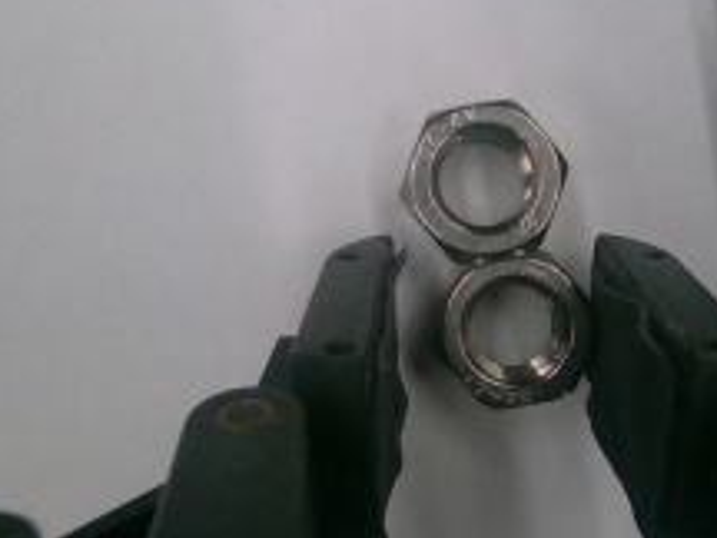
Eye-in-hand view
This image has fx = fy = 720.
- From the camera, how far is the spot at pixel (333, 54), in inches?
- Roughly 4.4 inches
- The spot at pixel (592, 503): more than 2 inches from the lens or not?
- Yep
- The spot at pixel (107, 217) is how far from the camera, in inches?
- Roughly 4.5 inches
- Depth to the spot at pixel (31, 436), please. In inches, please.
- Roughly 4.7 inches
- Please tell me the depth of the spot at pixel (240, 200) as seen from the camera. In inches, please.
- Roughly 4.5 inches
